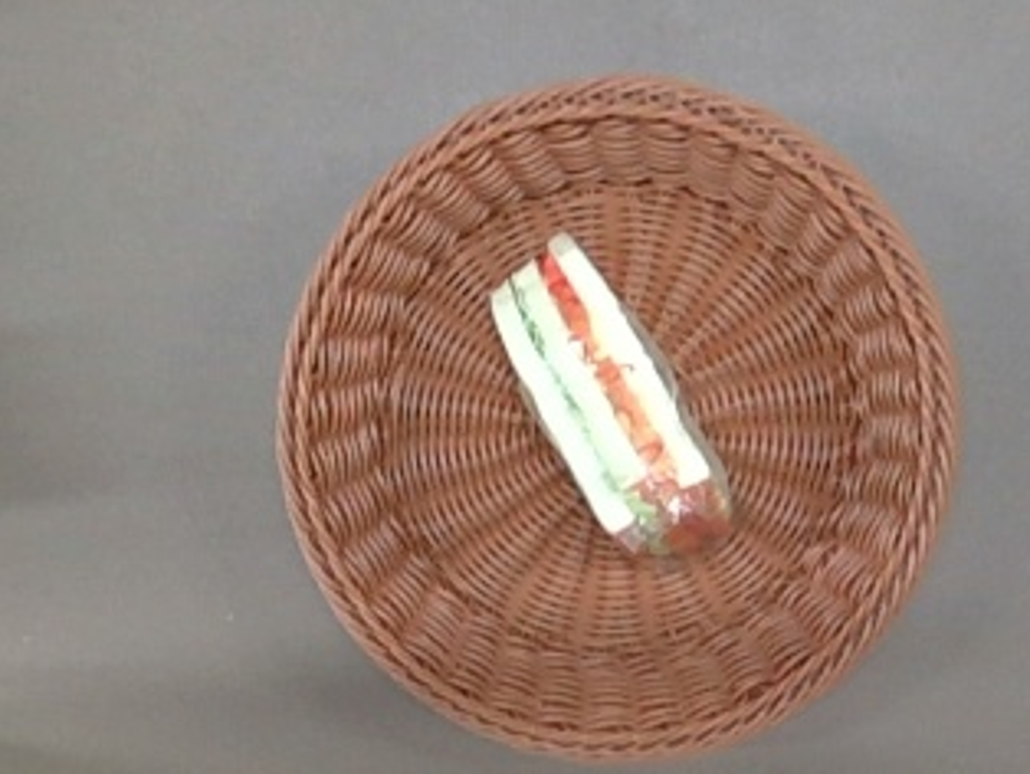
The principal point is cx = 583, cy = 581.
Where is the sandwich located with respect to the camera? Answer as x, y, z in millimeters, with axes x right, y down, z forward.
(11, -72, 502)
